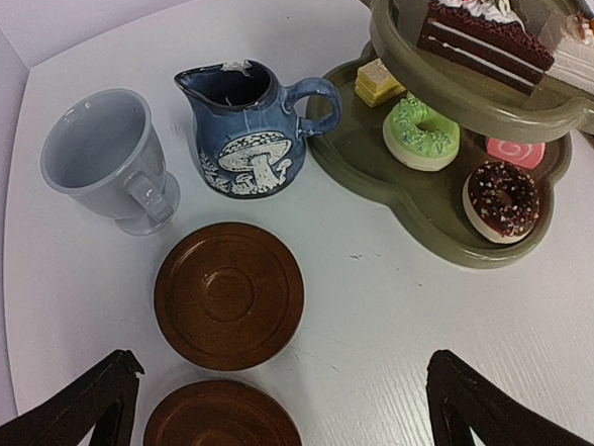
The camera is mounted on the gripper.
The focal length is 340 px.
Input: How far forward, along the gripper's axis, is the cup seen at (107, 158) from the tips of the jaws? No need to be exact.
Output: Depth-wise, along the approach, the cup seen at (107, 158) lies in front of the fingers by 7 inches.
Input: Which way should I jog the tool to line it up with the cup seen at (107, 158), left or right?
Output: Relative to my fingers, the cup seen at (107, 158) is on my left.
